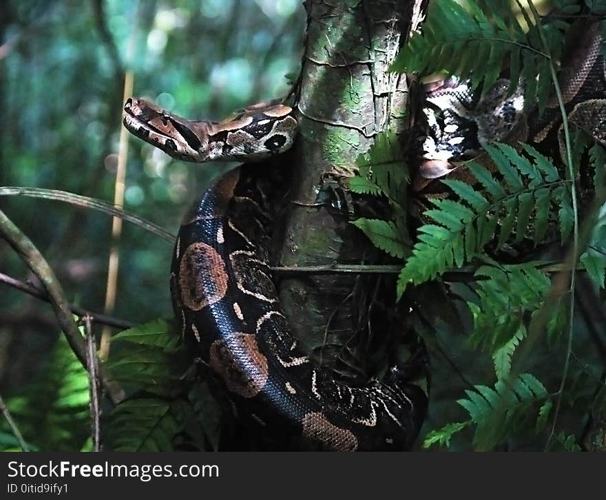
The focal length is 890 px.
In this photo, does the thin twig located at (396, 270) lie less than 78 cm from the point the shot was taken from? Yes
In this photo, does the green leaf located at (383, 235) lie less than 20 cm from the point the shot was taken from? No
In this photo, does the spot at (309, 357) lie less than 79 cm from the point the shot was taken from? Yes
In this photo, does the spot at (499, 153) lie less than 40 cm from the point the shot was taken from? No
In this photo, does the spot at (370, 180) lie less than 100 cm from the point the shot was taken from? Yes
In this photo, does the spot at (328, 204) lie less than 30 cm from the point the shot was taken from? No
